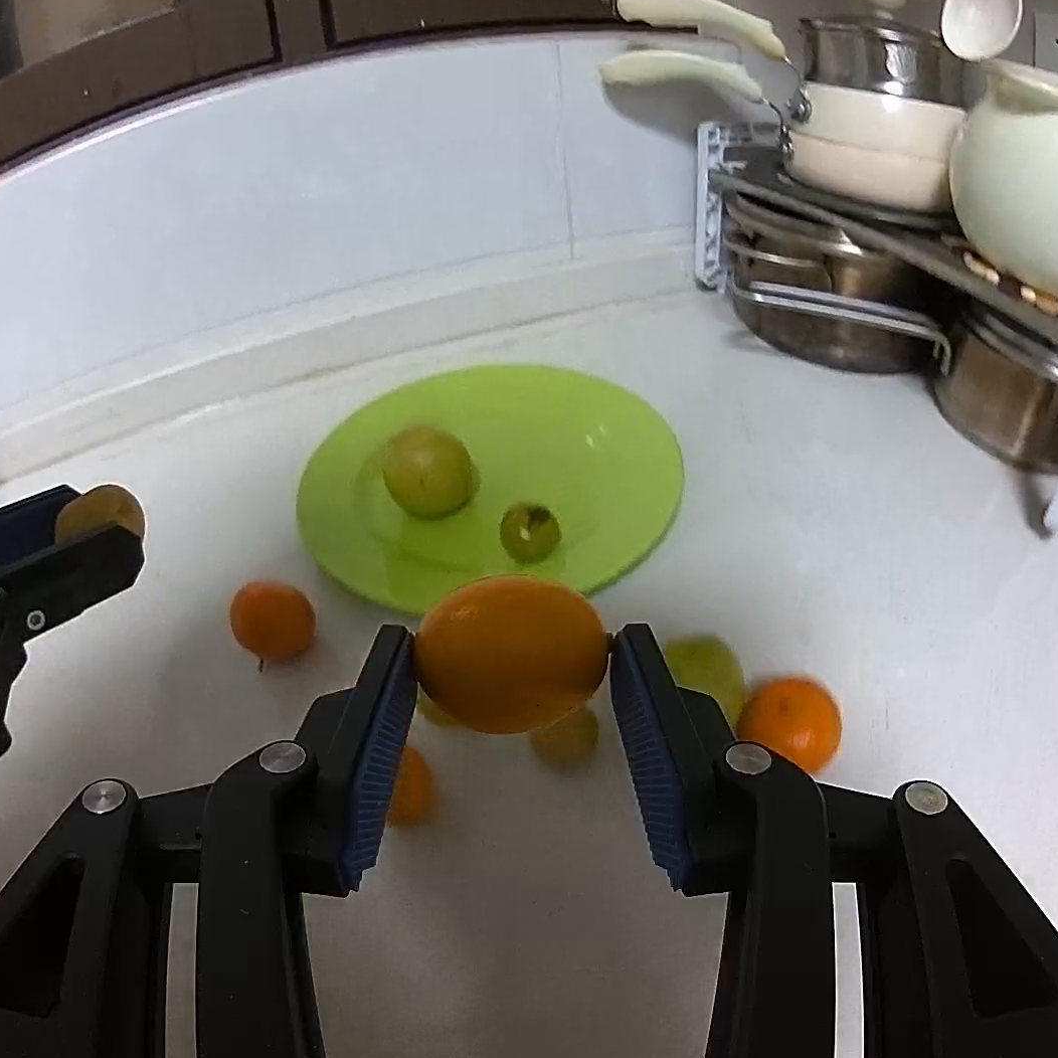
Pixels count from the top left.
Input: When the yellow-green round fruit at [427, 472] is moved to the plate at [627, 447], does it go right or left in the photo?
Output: right
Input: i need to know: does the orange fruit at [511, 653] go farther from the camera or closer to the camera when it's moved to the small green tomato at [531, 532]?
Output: farther
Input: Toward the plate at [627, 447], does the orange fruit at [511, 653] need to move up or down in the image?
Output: up
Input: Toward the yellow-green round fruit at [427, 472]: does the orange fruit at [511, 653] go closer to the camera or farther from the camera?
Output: farther
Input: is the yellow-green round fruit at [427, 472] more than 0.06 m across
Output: no
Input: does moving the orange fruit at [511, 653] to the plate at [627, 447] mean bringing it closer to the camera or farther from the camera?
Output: farther
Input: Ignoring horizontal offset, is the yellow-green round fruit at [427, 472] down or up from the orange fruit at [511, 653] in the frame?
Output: up
